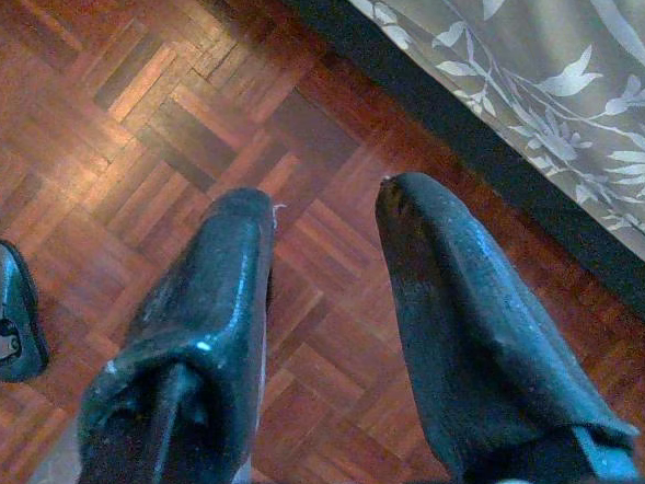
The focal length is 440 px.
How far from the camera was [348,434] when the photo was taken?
74.1 cm

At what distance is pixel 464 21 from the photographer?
1.200 ft

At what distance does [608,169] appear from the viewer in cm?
41.7

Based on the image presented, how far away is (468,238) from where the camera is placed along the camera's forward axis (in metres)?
0.068

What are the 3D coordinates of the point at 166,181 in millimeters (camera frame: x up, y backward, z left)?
(89, -645, 229)

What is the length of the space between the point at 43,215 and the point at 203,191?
230 millimetres

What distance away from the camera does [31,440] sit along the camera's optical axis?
67.3cm

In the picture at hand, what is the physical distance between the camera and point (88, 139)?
0.622 metres

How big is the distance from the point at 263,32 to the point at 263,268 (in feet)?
2.110

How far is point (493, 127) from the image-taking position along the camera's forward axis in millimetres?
453

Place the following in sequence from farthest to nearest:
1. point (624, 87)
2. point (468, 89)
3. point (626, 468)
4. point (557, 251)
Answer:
point (557, 251) → point (468, 89) → point (624, 87) → point (626, 468)

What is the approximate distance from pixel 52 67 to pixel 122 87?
0.096m

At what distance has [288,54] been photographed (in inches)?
25.17

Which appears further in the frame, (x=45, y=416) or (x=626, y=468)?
(x=45, y=416)

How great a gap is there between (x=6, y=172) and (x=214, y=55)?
1.110ft

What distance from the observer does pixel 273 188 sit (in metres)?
0.668

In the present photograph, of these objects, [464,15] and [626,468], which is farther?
[464,15]

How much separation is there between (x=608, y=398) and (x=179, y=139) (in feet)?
2.748

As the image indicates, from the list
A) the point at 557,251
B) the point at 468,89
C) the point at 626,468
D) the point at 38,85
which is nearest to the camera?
the point at 626,468

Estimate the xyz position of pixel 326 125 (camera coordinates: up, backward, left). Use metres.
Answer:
(0.175, -0.662, -0.006)

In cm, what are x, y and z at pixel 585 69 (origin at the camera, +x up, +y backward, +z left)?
(13.3, -33.7, -20.2)

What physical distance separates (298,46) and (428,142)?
243 millimetres

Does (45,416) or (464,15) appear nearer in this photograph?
(464,15)
